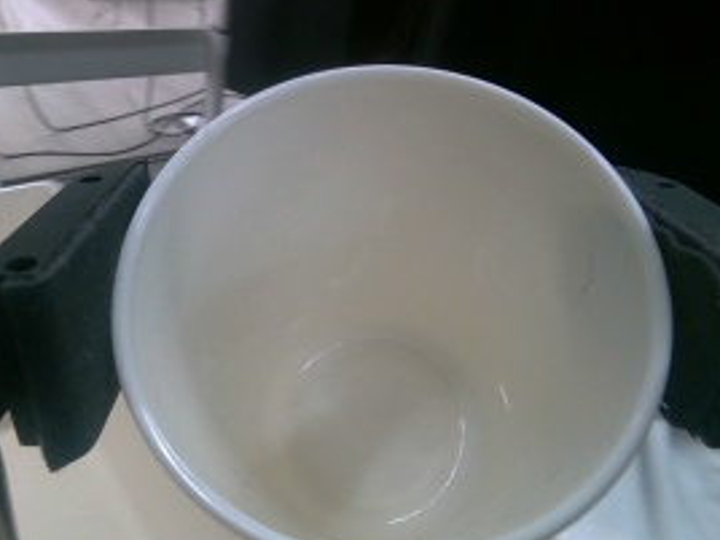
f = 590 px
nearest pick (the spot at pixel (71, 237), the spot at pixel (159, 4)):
spot at pixel (71, 237)
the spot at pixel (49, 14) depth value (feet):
7.7
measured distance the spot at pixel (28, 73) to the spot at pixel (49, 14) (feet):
3.6
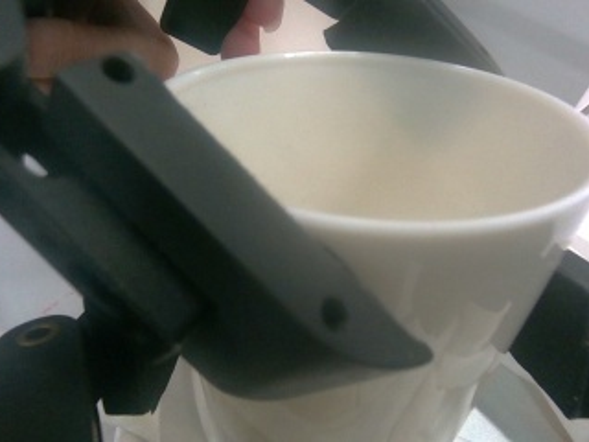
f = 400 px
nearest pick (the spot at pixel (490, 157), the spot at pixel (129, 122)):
spot at pixel (129, 122)
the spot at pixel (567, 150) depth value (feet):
0.2
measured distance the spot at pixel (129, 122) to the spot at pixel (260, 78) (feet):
0.1
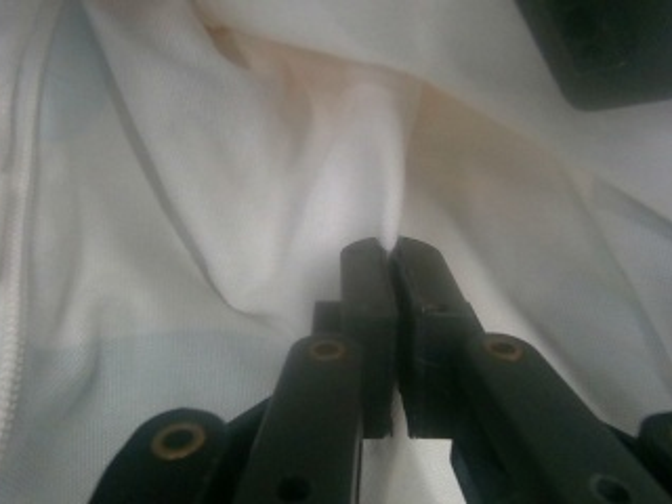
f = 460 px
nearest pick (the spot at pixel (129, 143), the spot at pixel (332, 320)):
spot at pixel (332, 320)
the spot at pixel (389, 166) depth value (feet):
0.4
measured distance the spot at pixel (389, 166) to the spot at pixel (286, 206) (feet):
0.1
